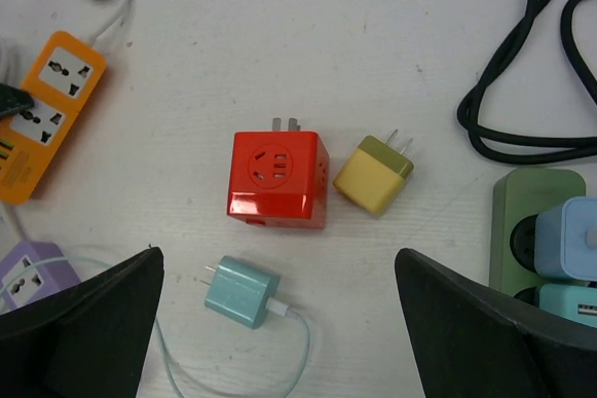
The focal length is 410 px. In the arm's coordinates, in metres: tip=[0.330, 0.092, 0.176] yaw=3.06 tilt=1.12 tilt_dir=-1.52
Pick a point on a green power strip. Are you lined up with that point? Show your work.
Green power strip: at (531, 190)
Where the gripper would land, going straight down: (341, 281)
Offset right in the image ≈ 0.126 m
Offset up in the image ≈ 0.052 m
Image right, in the arm's axes = (cos(yaw), sin(yaw)) = (cos(3.06), sin(3.06)) = (-0.997, 0.082)
Image up, in the arm's axes = (-sin(yaw), cos(yaw)) = (-0.082, -0.997)
Move = offset right * image right + offset up * image up = 0.126 * (-0.997, 0.082) + 0.052 * (-0.082, -0.997) = (-0.130, -0.042) m
Target = tip + move = (0.330, 0.092) + (-0.130, -0.042) = (0.200, 0.050) m
Length of the move = sqrt((-0.130)^2 + (-0.042)^2) = 0.137 m
Lined up (within 0.02 m)? 0.137 >= 0.02, so no
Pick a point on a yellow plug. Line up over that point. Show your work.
Yellow plug: at (375, 172)
Where the gripper would land, going straight down: (341, 281)
Offset right in the image ≈ 0.031 m
Offset up in the image ≈ 0.073 m
Image right, in the arm's axes = (cos(yaw), sin(yaw)) = (cos(3.06), sin(3.06)) = (-0.997, 0.082)
Image up, in the arm's axes = (-sin(yaw), cos(yaw)) = (-0.082, -0.997)
Move = offset right * image right + offset up * image up = 0.031 * (-0.997, 0.082) + 0.073 * (-0.082, -0.997) = (-0.037, -0.070) m
Target = tip + move = (0.330, 0.092) + (-0.037, -0.070) = (0.293, 0.022) m
Length of the move = sqrt((-0.037)^2 + (-0.070)^2) = 0.079 m
Lined up before moving (within 0.02 m)? 0.079 >= 0.02, so no
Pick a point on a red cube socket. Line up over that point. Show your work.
Red cube socket: at (280, 168)
Where the gripper would land, going straight down: (341, 281)
Offset right in the image ≈ -0.029 m
Offset up in the image ≈ 0.070 m
Image right, in the arm's axes = (cos(yaw), sin(yaw)) = (cos(3.06), sin(3.06)) = (-0.997, 0.082)
Image up, in the arm's axes = (-sin(yaw), cos(yaw)) = (-0.082, -0.997)
Move = offset right * image right + offset up * image up = -0.029 * (-0.997, 0.082) + 0.070 * (-0.082, -0.997) = (0.023, -0.072) m
Target = tip + move = (0.330, 0.092) + (0.023, -0.072) = (0.353, 0.020) m
Length of the move = sqrt(0.023^2 + (-0.072)^2) = 0.076 m
Lined up before moving (within 0.02 m)? 0.076 >= 0.02, so no
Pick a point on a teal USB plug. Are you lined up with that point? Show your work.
Teal USB plug: at (240, 291)
Where the gripper would land, going straight down: (341, 281)
Offset right in the image ≈ -0.069 m
Offset up in the image ≈ -0.008 m
Image right, in the arm's axes = (cos(yaw), sin(yaw)) = (cos(3.06), sin(3.06)) = (-0.997, 0.082)
Image up, in the arm's axes = (-sin(yaw), cos(yaw)) = (-0.082, -0.997)
Move = offset right * image right + offset up * image up = -0.069 * (-0.997, 0.082) + (-0.008) * (-0.082, -0.997) = (0.069, 0.002) m
Target = tip + move = (0.330, 0.092) + (0.069, 0.002) = (0.399, 0.094) m
Length of the move = sqrt(0.069^2 + 0.002^2) = 0.069 m
Lined up (within 0.02 m)? 0.069 >= 0.02, so no
